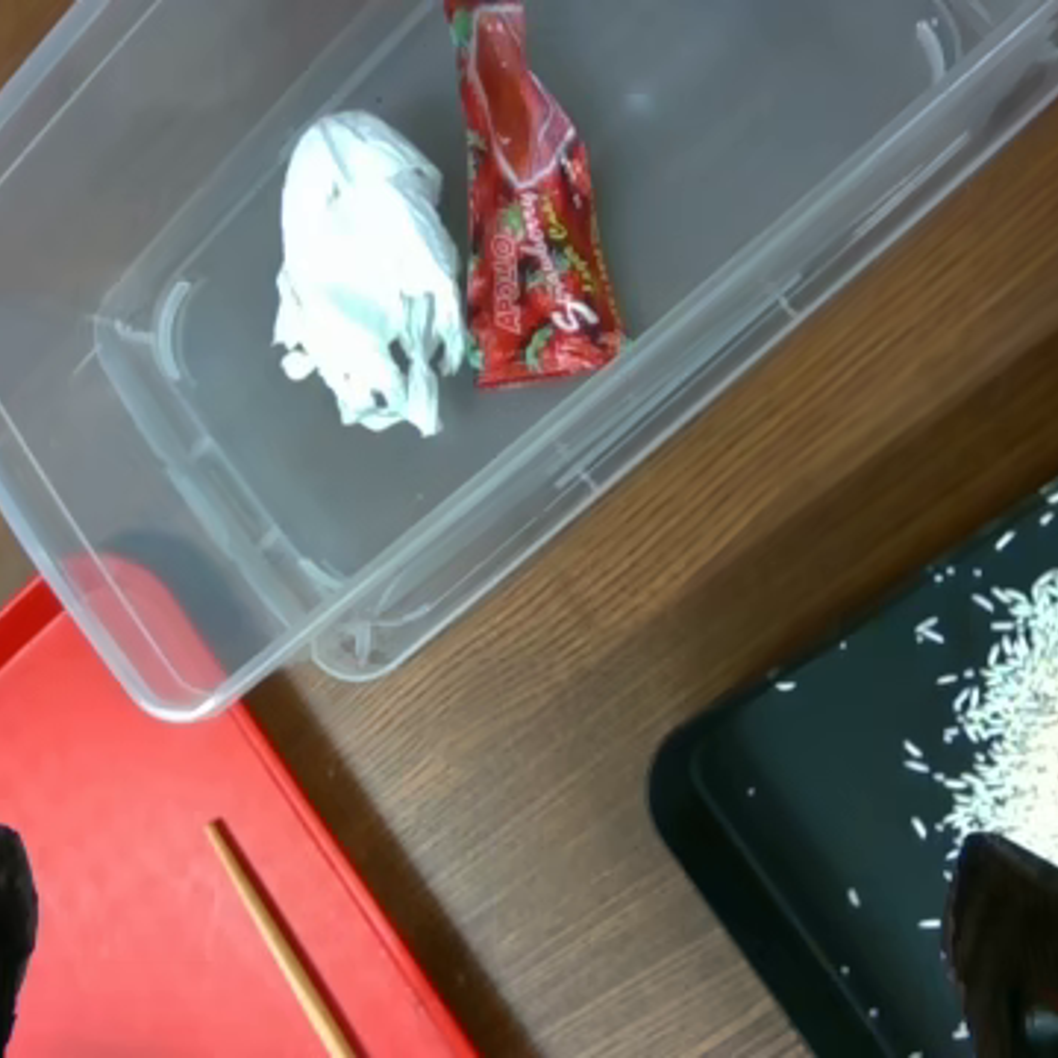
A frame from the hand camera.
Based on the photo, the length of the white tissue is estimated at 10.1 cm.
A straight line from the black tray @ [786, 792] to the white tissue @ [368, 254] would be 22.2 cm long.
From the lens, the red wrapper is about 31.1 cm away.
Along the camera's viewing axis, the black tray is 30.5 cm out.
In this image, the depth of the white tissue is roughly 31.8 cm.
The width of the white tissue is 6.0 cm.
